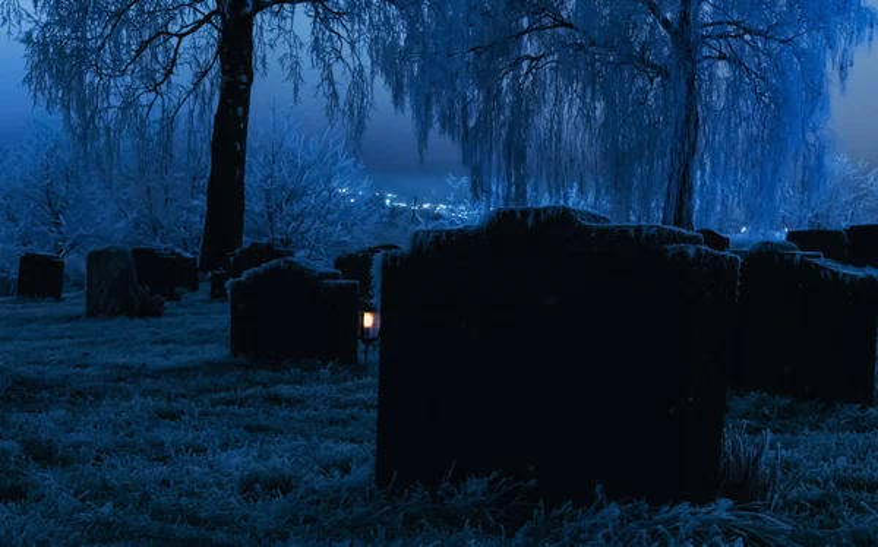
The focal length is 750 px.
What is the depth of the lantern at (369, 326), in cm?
629.3
